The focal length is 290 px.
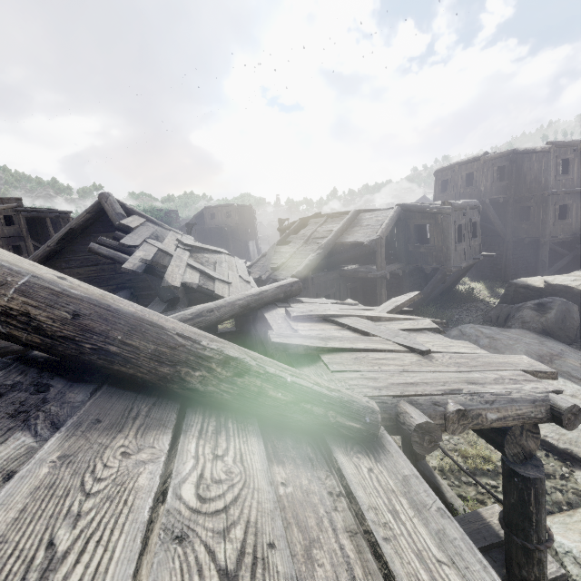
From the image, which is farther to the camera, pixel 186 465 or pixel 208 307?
pixel 208 307

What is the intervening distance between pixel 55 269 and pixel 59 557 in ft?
37.6

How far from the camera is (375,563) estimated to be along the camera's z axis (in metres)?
1.21

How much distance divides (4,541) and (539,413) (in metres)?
4.16

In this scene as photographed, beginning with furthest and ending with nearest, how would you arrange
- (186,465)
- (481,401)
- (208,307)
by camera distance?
(208,307) → (481,401) → (186,465)

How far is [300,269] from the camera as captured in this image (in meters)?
13.5

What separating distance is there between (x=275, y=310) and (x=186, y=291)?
19.4ft

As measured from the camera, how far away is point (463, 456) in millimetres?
6129

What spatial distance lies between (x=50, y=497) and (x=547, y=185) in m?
24.6

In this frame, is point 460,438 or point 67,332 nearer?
point 67,332

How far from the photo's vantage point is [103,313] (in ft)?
5.16

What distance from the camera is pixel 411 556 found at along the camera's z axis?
127 centimetres

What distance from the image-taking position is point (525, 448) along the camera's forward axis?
11.1 ft

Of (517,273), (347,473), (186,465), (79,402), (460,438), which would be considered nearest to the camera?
(186,465)

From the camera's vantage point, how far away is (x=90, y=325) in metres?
1.52

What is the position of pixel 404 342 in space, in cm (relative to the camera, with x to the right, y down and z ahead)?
(162, 74, 412)

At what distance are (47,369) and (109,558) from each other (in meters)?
1.19

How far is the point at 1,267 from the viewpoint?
1441 mm

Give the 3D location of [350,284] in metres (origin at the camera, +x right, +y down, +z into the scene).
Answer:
(3.34, -0.33, 16.09)

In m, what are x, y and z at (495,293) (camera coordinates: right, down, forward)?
(12.45, 0.19, 17.67)

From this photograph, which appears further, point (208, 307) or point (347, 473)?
point (208, 307)

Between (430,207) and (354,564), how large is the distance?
14.9 m

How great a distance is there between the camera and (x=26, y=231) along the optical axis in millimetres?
28781
